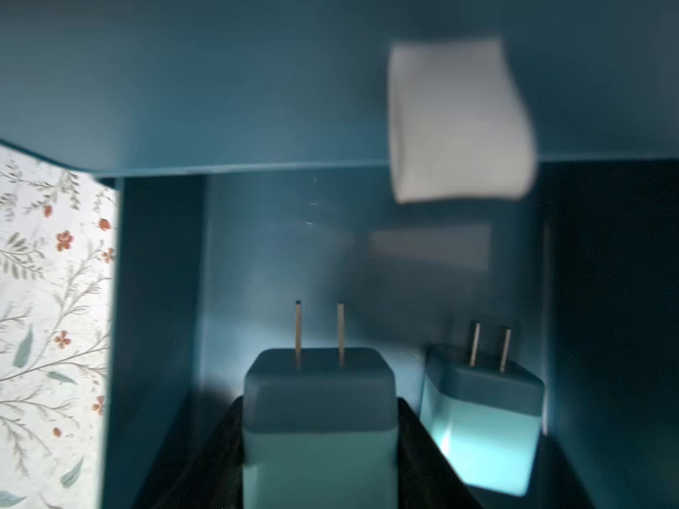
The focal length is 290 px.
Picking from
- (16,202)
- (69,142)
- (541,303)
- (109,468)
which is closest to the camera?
(69,142)

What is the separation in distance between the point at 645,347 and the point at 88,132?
0.17 m

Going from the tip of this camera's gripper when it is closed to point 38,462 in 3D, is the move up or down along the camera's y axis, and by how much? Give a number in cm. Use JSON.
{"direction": "down", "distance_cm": 10.8}

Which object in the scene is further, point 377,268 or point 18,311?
point 18,311

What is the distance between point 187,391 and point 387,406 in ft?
0.38

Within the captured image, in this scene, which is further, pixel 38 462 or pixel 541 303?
pixel 38 462

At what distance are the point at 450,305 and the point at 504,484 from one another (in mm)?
67

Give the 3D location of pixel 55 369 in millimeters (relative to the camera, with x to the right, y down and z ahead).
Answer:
(-237, 89, 228)

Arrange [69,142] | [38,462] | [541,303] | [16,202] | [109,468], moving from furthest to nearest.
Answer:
[16,202] → [38,462] → [541,303] → [109,468] → [69,142]

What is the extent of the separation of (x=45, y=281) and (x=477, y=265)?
1.099ft

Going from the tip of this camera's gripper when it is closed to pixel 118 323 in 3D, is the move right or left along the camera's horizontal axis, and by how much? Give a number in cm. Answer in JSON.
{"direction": "left", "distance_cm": 7.3}

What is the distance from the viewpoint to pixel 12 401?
22.7 centimetres

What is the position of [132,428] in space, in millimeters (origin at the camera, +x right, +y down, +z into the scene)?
(-78, 61, 104)

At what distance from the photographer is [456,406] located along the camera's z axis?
11.7cm

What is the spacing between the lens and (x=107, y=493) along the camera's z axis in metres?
0.09

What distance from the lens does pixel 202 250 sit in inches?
5.69

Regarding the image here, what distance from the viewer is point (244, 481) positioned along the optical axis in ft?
0.20

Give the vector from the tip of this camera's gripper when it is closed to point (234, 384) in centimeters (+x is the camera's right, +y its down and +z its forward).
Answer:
(-5.0, 1.2, 4.8)

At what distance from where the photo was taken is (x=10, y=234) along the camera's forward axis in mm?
240

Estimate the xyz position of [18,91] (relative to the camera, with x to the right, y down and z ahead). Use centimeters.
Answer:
(-5.7, -2.7, 4.7)

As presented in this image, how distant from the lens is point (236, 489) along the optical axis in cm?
6.0

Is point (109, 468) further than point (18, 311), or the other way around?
point (18, 311)

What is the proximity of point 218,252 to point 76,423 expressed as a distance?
0.21 meters

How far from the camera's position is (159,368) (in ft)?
0.39

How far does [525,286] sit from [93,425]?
12.63 inches

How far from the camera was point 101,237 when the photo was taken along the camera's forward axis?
0.776 feet

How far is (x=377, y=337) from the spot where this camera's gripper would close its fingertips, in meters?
0.05
